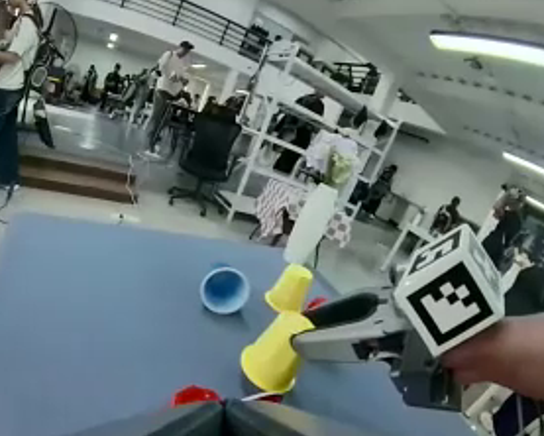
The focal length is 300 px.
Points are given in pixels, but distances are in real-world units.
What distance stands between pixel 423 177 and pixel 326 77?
360.8 centimetres

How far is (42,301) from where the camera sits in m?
0.29

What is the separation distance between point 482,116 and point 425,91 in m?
1.04

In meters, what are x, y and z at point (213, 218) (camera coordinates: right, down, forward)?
(-0.631, 0.003, 3.164)

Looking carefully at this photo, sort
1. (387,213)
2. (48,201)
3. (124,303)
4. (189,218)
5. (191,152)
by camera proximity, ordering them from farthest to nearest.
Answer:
(387,213) → (191,152) → (189,218) → (48,201) → (124,303)

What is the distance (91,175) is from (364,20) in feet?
12.04

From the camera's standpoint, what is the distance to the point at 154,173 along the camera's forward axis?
11.095 ft

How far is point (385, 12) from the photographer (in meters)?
2.91

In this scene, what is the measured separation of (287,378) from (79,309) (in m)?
0.27

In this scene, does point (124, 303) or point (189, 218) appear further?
point (189, 218)

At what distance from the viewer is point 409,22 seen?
3.05m

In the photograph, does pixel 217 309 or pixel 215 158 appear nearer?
pixel 217 309

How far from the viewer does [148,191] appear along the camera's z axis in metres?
3.11

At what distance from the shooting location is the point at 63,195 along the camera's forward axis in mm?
2177

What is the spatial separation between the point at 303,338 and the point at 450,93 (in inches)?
206.79

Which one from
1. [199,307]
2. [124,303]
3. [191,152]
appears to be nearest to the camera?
[124,303]

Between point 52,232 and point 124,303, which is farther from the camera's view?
point 52,232

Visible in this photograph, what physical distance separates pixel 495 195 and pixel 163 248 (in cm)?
633.0

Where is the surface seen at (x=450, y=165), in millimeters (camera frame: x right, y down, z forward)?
(3511, -1076, 5592)

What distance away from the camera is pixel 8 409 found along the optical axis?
0.527 feet

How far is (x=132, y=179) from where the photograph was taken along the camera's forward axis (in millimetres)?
2885

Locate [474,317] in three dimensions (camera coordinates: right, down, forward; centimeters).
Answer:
(15.8, 7.1, 20.4)

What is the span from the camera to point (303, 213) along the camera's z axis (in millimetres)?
752
